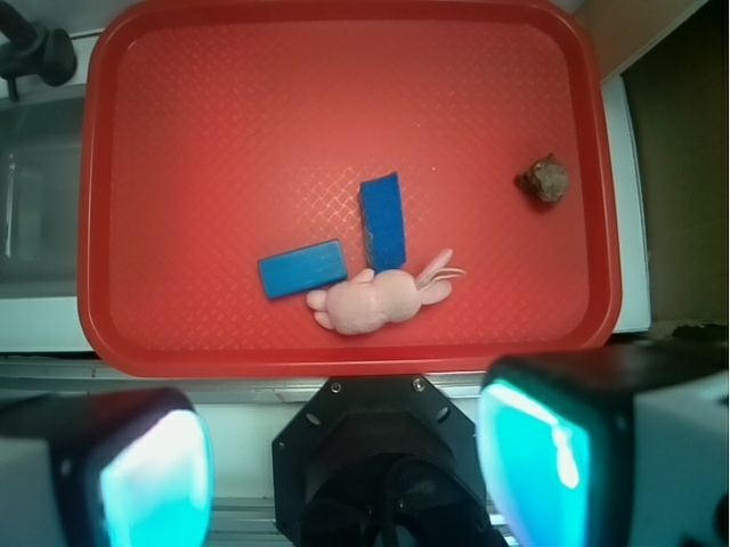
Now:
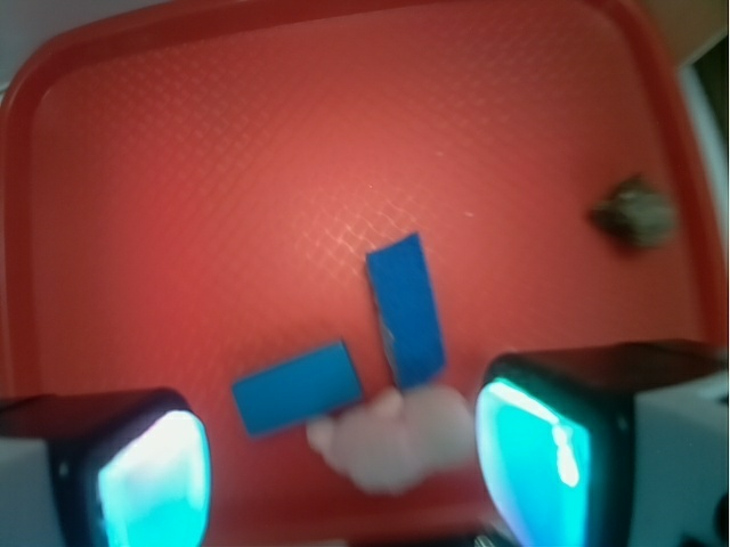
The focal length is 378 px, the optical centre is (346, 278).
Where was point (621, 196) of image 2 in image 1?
[536, 166]
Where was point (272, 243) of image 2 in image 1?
[295, 171]
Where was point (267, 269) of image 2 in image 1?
[290, 189]
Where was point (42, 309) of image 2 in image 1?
[118, 201]
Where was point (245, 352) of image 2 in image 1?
[268, 244]
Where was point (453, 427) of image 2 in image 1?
[405, 294]
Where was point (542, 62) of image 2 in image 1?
[498, 70]
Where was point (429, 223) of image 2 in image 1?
[405, 171]
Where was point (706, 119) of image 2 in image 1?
[617, 123]
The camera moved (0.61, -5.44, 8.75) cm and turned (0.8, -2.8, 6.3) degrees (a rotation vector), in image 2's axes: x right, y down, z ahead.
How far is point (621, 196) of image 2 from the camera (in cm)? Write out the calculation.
In image 1: (536, 166)
Lens distortion: too large to triangulate
Estimated depth ≈ 17.7 cm
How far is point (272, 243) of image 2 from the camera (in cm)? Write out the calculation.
In image 1: (295, 171)
Lens distortion: small
Corrected for the turn = (295, 171) rotated by (-0.8, 2.8, -6.3) degrees = (303, 182)
Disparity in y = 182 - 243 = -61 px
Pixels from centre = 182 - 278 = -96 px
Depth = (focal length × move down - pixels from centre × move ahead) / disparity = (378 × (-5.44) - (-96) × 8.75) / (-61) = (-2056.32 - (-840)) / (-61) = -1216.32 / (-61) = 19.9 cm
